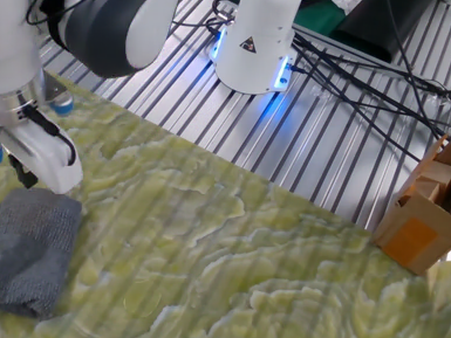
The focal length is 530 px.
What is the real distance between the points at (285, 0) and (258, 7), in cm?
5.0
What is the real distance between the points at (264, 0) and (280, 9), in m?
0.036
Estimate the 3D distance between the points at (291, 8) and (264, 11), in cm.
5.0
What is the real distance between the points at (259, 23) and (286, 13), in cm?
5.3
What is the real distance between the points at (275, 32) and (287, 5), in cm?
6.1
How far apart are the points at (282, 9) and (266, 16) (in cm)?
3.2
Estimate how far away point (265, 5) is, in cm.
96.6
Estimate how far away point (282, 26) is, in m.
1.005
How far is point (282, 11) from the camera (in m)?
0.972
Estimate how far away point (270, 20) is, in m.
0.988
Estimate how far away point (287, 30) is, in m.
1.029
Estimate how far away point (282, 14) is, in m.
0.980
